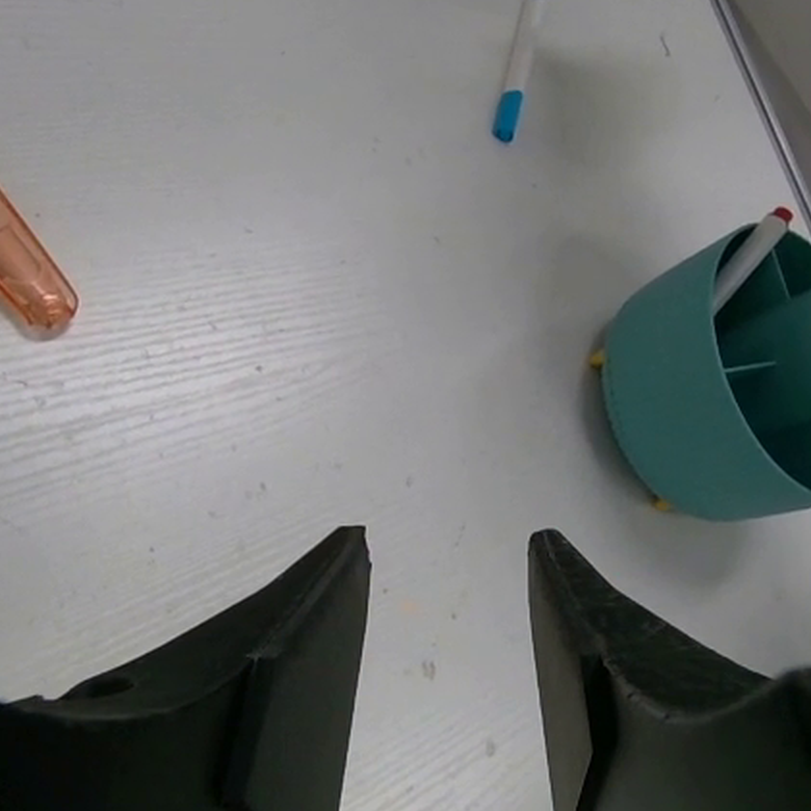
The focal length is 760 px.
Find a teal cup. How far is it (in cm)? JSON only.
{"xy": [736, 420], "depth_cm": 34.1}
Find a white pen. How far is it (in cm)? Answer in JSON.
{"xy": [505, 103], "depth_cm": 43.7}
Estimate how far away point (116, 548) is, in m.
0.272
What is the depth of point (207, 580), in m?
0.287
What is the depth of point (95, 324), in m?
0.286
